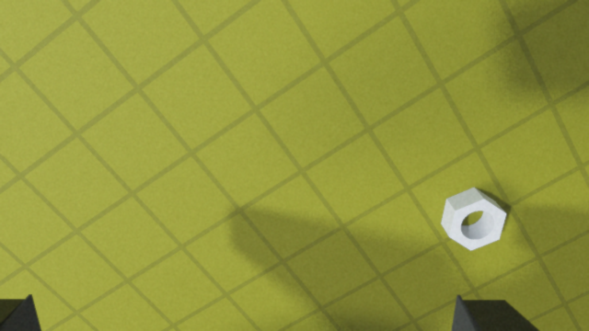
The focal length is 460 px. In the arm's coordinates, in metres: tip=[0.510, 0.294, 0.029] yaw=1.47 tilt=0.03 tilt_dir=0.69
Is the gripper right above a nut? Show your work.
Nut: pixel (477, 230)
Going straight down, the gripper lands at: (262, 182)
Offset right in the picture ~ 0.070 m
Offset up in the picture ~ -0.015 m
Picture right, in the arm's axes = (cos(yaw), sin(yaw)) = (cos(1.47), sin(1.47)) = (0.101, 0.995)
Picture up, in the arm's axes = (-sin(yaw), cos(yaw)) = (-0.995, 0.101)
Move = offset right * picture right + offset up * picture up = 0.070 * (0.101, 0.995) + (-0.015) * (-0.995, 0.101) = (0.022, 0.068) m
Target = tip + move = (0.510, 0.294) + (0.022, 0.068) = (0.532, 0.362) m
Length of the move = sqrt(0.022**2 + 0.068**2) = 0.071 m
Lined up (within 0.02 m)? 0.071 >= 0.02, so no
